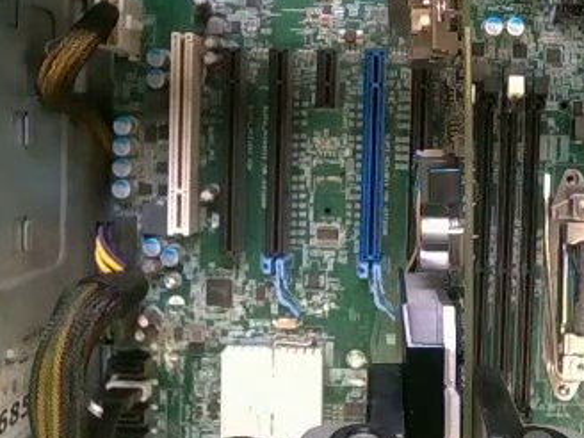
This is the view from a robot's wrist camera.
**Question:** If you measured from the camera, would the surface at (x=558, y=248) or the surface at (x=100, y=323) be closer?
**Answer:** Of the surface at (x=558, y=248) and the surface at (x=100, y=323), the one in front from the camera's view is the surface at (x=100, y=323).

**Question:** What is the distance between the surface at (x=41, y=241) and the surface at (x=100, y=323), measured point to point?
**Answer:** In the real scene, the surface at (x=41, y=241) and the surface at (x=100, y=323) are separated by 5.0 centimeters, point to point.

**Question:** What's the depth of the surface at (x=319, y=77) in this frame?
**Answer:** The surface at (x=319, y=77) appears at a camera distance of 30.1 centimeters.

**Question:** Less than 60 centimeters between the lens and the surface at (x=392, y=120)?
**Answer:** Yes.

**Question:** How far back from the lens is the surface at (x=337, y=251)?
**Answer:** The depth of the surface at (x=337, y=251) is 31.2 centimeters.

